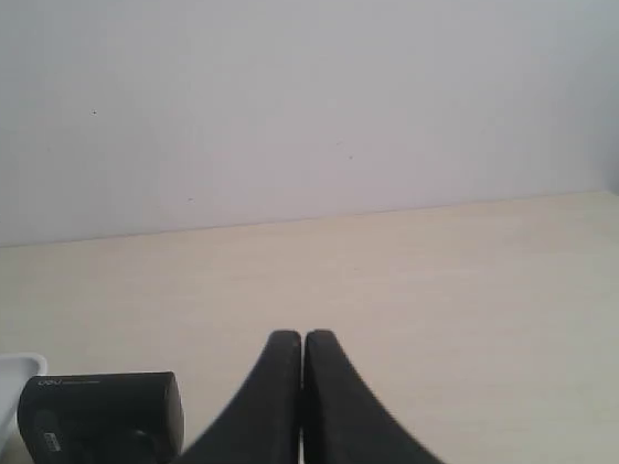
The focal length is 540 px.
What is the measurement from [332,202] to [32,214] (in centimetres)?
38.3

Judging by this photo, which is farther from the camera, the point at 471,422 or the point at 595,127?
the point at 595,127

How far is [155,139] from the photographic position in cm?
64.8

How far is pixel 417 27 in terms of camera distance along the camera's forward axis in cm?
60.1

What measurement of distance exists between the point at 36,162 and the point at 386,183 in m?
0.43

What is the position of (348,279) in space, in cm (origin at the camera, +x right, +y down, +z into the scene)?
(4.1, 5.0, 57.5)

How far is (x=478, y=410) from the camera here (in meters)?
0.40

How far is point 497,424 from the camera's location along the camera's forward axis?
0.39 metres

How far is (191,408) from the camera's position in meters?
0.42

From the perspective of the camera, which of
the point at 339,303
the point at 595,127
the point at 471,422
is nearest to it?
the point at 471,422

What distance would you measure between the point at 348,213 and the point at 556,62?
0.990 ft

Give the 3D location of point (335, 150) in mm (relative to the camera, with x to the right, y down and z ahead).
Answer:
(33, -101, 670)

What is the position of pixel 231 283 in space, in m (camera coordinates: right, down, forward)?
(-0.084, 0.056, 0.584)

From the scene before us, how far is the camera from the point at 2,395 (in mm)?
447

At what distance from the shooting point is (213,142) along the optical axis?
0.66 meters

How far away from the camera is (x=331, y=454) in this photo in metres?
0.07

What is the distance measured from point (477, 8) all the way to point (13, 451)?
597mm

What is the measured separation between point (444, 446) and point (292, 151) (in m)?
0.40

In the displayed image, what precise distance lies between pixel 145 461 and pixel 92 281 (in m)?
0.33

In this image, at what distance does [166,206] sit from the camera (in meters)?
0.70

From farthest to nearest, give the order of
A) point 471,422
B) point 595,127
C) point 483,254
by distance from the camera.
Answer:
1. point 595,127
2. point 483,254
3. point 471,422

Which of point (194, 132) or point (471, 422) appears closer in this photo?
point (471, 422)

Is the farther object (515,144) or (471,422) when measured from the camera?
(515,144)
